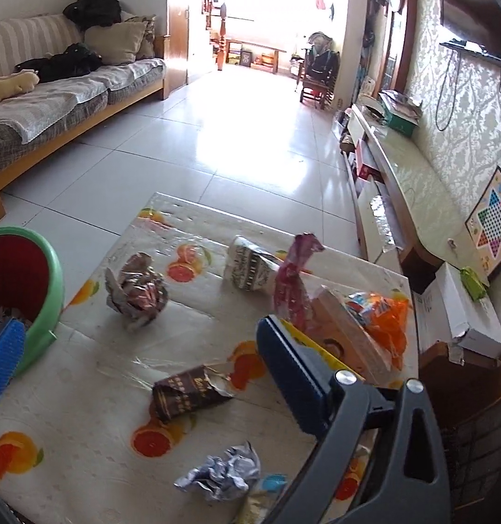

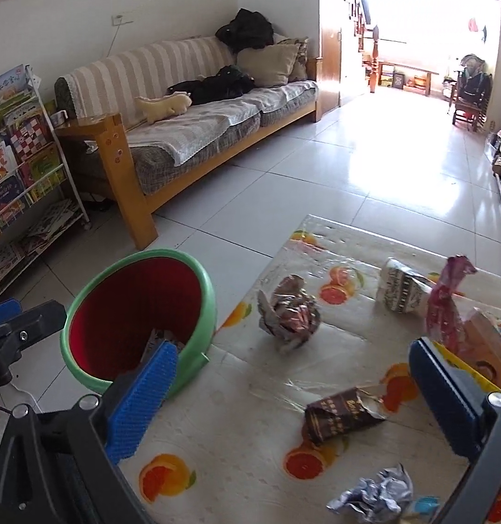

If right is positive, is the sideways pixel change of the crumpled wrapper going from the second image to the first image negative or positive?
negative
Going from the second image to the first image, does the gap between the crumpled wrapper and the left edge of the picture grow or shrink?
shrink
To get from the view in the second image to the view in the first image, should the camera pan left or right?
right
